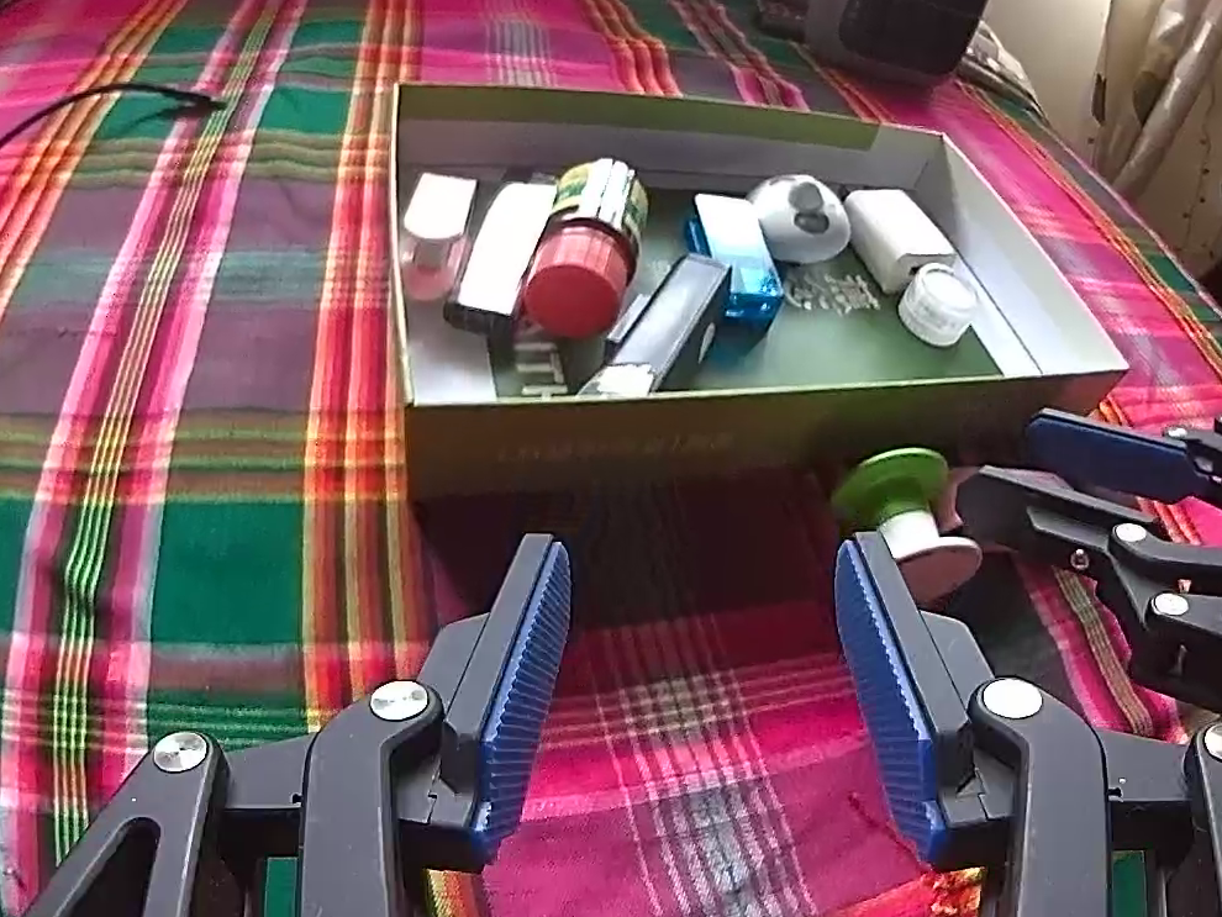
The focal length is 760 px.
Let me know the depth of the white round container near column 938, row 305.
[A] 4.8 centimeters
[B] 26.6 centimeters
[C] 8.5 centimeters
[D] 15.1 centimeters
[B]
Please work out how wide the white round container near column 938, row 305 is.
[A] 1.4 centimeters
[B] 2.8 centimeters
[B]
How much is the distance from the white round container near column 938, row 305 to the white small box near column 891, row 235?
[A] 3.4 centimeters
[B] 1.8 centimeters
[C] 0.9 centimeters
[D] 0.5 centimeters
[A]
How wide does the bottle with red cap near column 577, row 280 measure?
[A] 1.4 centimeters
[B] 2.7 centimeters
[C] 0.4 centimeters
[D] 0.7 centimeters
[B]
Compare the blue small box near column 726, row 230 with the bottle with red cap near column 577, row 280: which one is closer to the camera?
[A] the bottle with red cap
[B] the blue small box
[A]
